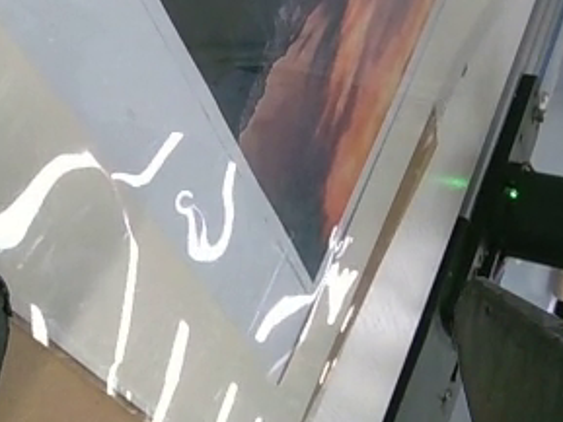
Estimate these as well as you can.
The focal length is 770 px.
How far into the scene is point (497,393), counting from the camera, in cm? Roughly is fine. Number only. 13
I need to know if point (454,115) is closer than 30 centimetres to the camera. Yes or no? No.
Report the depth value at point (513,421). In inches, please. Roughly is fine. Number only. 5
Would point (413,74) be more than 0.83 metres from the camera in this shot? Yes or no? No.
